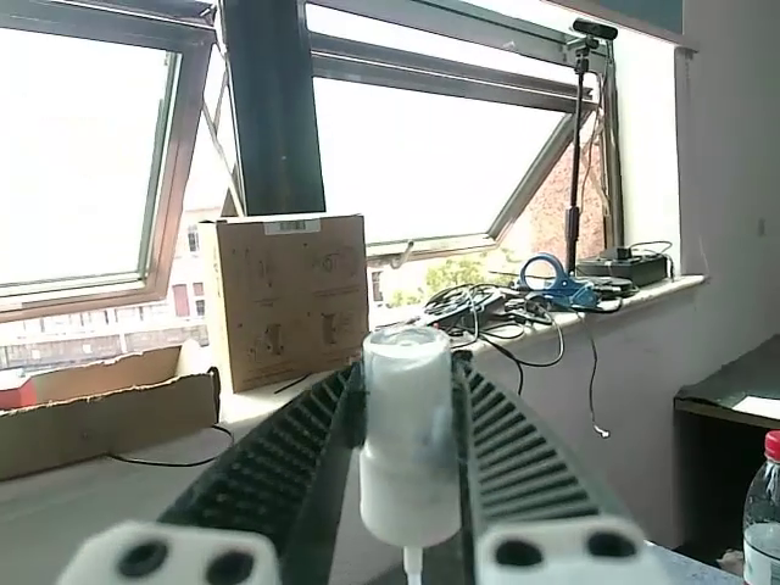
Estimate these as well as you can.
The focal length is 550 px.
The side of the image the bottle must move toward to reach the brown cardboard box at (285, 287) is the left.
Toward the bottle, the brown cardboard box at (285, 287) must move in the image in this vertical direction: down.
